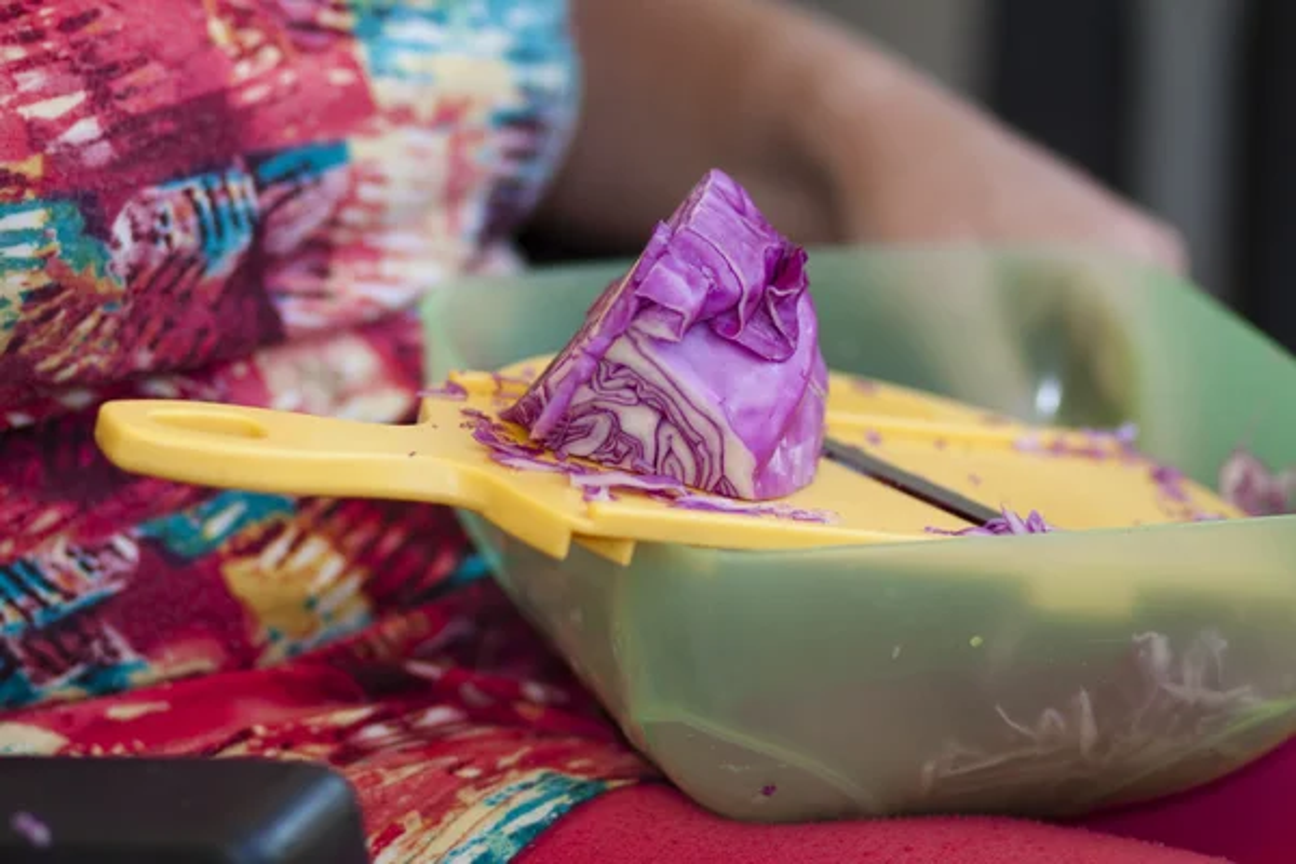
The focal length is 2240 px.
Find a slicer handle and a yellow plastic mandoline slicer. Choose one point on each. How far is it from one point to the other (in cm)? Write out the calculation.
Slicer handle: at (277, 452), depth ≈ 58.1 cm
Yellow plastic mandoline slicer: at (623, 523), depth ≈ 59.5 cm
Gap across the image ≈ 9.2 cm
Depth gap = 59.5 − 58.1 = 1.4 cm
Distance = √(gap across the image² + depth gap²) = √(9.2² + 1.4²) = 9.3 cm
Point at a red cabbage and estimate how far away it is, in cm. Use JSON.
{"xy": [696, 361], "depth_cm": 62.3}
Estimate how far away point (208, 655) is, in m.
0.744
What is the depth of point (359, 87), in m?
0.770
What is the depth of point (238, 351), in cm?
75.1
